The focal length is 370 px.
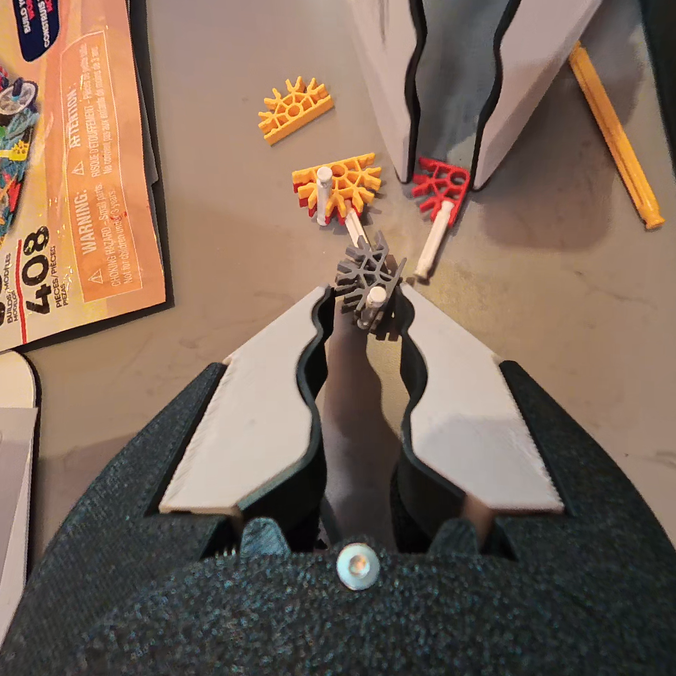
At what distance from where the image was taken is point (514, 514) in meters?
0.061

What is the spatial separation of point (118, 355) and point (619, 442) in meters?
0.225

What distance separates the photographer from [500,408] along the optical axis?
79mm

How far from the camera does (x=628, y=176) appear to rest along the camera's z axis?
13.3cm

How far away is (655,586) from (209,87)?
0.259m

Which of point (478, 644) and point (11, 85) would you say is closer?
point (478, 644)

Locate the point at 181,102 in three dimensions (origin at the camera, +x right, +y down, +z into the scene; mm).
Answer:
(-85, -131, 211)

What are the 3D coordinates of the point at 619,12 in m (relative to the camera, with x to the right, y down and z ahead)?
(0.121, -0.139, 0.145)

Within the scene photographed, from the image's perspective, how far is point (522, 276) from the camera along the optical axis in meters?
0.144

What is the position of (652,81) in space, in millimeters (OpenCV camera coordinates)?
(128, -104, 138)

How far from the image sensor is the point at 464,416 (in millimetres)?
78

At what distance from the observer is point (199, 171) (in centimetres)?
20.0

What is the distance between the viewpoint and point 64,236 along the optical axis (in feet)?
0.662

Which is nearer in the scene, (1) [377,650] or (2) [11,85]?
(1) [377,650]

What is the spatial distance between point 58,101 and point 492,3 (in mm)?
231

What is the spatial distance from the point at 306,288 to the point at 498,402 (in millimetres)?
111

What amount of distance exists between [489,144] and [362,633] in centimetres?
14.2

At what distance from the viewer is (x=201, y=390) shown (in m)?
0.089

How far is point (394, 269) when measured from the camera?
159mm

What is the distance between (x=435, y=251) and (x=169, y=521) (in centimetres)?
12.7
